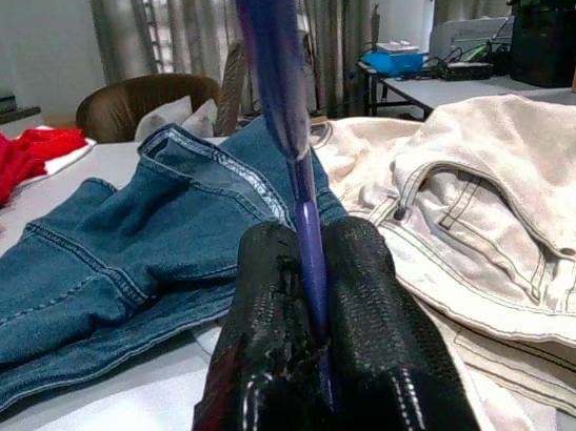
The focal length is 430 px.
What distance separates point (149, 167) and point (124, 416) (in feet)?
0.68

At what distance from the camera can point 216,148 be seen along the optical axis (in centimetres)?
37.3

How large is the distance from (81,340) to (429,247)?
0.22 m

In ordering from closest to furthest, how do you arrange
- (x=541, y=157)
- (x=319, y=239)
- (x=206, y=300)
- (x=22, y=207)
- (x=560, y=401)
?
(x=319, y=239), (x=560, y=401), (x=206, y=300), (x=541, y=157), (x=22, y=207)

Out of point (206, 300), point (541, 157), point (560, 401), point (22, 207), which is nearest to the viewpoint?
point (560, 401)

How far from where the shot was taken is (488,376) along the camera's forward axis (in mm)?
209

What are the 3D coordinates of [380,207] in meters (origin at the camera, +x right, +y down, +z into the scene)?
(0.064, -0.005, 0.295)

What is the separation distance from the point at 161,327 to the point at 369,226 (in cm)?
18.4

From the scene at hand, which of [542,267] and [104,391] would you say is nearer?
[104,391]

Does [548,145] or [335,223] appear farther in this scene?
[548,145]

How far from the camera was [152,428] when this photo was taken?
19.6cm

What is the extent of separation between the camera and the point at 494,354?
0.706 ft

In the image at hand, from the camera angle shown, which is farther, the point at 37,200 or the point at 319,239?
the point at 37,200

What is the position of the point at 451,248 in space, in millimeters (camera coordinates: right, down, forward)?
(105, 21, 272)

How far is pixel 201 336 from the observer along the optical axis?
24.4 cm

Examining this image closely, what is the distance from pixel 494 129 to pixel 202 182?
0.24 m

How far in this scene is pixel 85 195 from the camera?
1.361 ft

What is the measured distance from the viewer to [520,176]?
307 mm

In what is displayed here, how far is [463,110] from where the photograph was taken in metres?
0.32

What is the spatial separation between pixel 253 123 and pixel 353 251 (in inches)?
13.52

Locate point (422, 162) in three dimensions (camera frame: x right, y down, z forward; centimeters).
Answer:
(8.9, -3.5, 27.9)

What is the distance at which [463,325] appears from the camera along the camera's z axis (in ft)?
0.76

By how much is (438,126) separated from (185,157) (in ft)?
0.67
